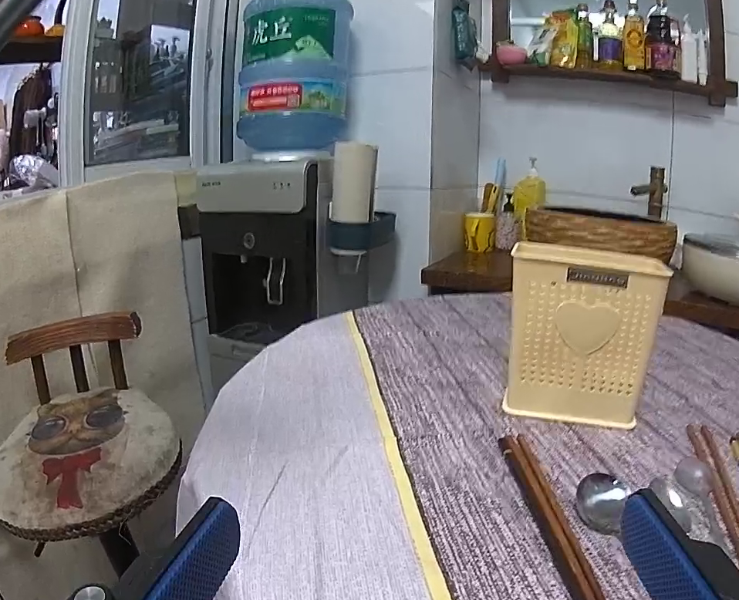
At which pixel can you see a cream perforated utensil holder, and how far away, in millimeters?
[586, 338], 379 millimeters

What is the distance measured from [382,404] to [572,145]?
1.16 metres

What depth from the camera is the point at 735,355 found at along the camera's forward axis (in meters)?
0.55

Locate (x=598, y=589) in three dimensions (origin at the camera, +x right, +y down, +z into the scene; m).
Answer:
(0.130, 0.166, 0.212)

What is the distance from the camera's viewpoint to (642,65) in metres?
1.04

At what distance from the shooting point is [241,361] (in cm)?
110.7

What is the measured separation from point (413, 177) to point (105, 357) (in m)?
0.79

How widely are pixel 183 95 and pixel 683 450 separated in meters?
1.24

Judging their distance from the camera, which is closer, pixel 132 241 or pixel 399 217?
pixel 132 241

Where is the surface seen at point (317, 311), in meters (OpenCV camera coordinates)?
(-0.114, 0.025, 1.030)

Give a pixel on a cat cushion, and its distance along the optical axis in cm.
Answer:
(81, 446), 55.5 cm

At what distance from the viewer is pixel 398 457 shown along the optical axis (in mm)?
362

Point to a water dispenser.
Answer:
(266, 245)

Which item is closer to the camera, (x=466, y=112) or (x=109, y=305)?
(x=109, y=305)

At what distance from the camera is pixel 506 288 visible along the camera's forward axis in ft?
3.31

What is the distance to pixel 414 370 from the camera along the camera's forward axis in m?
0.53

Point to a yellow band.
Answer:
(420, 538)

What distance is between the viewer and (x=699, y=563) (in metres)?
0.06

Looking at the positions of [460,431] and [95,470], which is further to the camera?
[95,470]

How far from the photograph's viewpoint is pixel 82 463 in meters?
0.52

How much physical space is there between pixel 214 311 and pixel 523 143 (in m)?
1.00
